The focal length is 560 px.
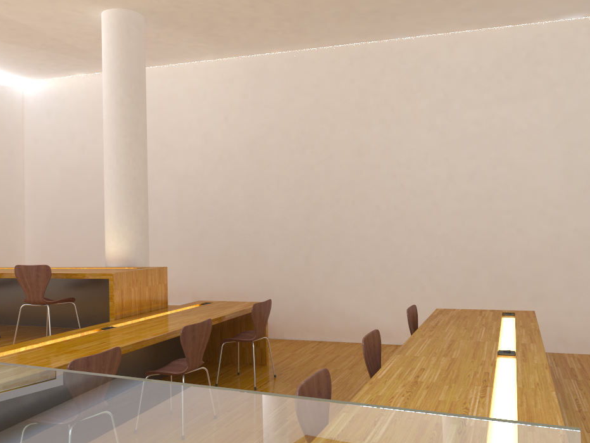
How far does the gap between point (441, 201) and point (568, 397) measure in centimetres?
311

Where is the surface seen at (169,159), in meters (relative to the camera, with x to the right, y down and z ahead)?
(-1.65, -0.81, 7.35)

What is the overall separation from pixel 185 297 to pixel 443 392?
535 centimetres

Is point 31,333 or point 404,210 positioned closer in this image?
point 31,333

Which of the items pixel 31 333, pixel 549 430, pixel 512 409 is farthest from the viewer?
pixel 31 333

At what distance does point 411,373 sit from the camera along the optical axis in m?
2.61

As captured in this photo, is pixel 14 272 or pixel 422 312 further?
pixel 422 312

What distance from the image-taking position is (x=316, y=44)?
6514mm

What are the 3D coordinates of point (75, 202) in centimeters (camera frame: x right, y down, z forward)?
(-309, -27, 791)

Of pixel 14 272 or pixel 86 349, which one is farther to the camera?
pixel 14 272

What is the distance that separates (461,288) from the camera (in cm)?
601

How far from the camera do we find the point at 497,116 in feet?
19.3

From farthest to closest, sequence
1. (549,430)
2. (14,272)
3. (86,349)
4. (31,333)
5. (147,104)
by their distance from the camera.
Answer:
(147,104)
(31,333)
(14,272)
(86,349)
(549,430)

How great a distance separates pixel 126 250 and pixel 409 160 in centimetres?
316

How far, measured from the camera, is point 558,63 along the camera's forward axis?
568 centimetres

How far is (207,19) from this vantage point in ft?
19.3

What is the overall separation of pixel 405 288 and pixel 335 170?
156 centimetres

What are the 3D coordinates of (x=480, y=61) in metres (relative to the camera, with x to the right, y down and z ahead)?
(1.98, -1.70, 5.96)

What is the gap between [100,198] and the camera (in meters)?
7.75

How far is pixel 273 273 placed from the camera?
6.80 metres

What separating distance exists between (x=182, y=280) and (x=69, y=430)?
5.19 metres

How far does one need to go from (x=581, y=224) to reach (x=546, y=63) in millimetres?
1667

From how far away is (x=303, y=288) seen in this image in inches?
262
